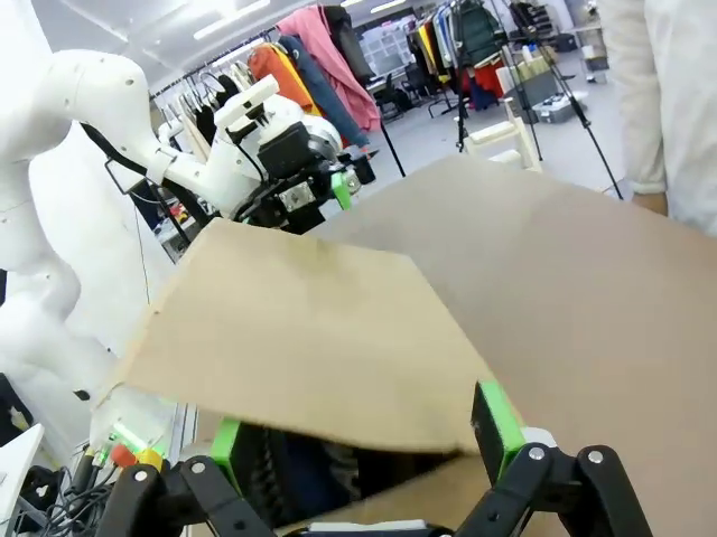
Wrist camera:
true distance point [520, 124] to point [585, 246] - 2.223 m
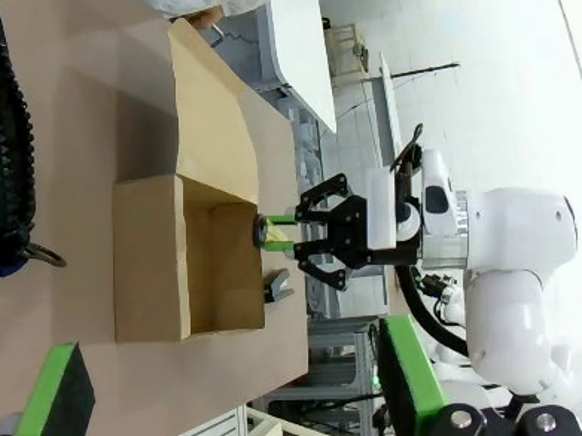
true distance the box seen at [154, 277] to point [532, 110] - 4.140 m
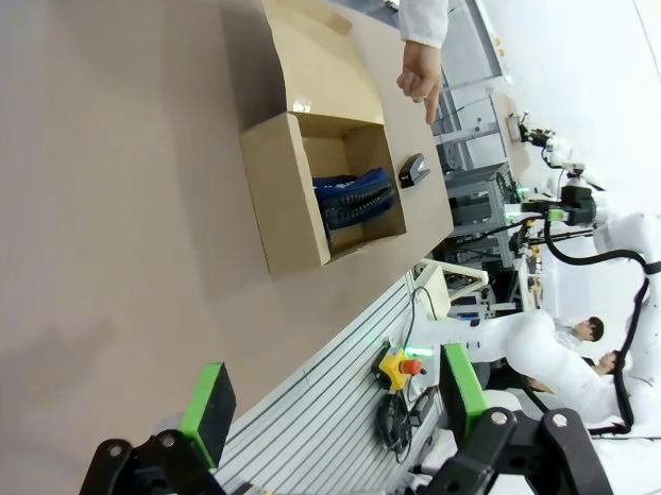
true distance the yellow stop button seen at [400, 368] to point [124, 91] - 0.797 m
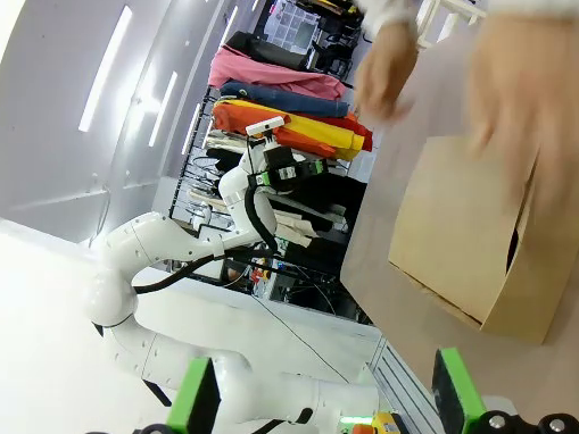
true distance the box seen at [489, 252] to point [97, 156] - 3.924 m
